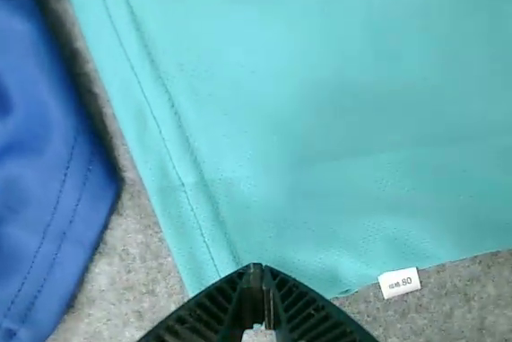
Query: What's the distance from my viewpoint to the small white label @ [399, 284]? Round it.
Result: 6 inches
